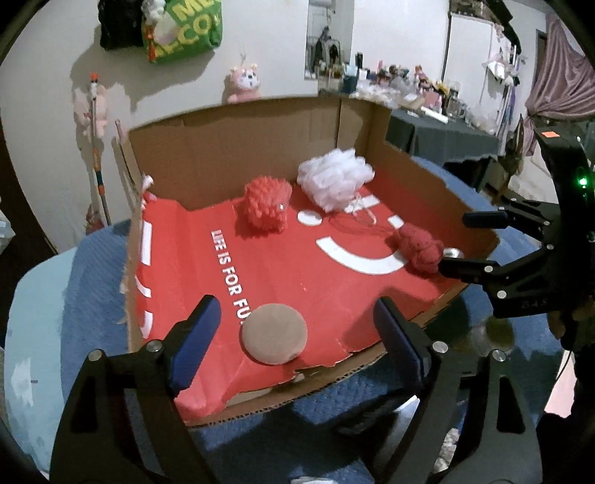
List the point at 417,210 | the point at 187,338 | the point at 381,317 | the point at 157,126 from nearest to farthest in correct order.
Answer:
1. the point at 187,338
2. the point at 381,317
3. the point at 157,126
4. the point at 417,210

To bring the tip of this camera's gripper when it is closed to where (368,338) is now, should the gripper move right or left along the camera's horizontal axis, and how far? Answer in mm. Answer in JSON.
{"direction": "right", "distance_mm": 63}

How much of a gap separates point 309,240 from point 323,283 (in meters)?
0.06

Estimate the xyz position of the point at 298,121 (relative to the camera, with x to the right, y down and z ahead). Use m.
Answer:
(0.004, -0.154, 0.278)

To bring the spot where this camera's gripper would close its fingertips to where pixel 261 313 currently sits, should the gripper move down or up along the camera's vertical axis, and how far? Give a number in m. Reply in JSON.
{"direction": "down", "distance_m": 0.029}

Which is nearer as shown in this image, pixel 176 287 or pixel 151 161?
pixel 176 287

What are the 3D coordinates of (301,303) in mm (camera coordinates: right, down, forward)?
(5, 60, 204)

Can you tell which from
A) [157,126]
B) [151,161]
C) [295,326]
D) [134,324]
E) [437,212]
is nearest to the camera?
[134,324]

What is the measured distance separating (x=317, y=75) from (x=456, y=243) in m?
1.19

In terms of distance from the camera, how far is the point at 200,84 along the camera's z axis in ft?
2.68

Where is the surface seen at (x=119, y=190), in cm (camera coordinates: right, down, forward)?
(-90.7, -24.5, 91.1)

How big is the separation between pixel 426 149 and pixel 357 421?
92.6 cm

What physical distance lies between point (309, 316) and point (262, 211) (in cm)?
11.7

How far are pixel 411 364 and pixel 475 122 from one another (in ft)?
5.57

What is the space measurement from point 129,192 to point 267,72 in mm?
928

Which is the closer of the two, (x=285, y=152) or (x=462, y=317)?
(x=462, y=317)

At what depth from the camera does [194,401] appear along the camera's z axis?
0.390 feet

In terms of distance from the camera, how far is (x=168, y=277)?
0.19m

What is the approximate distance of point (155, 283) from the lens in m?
0.18

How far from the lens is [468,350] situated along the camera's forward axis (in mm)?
119

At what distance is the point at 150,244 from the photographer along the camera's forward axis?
201 millimetres

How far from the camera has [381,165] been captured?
1.119 ft

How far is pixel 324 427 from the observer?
5.06 inches

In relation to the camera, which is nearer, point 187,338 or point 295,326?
point 187,338

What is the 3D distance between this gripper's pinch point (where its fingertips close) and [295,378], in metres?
0.07

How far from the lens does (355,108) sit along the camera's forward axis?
0.29 metres

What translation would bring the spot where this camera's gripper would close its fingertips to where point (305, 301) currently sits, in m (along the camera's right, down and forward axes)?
(0.009, 0.024, 0.075)
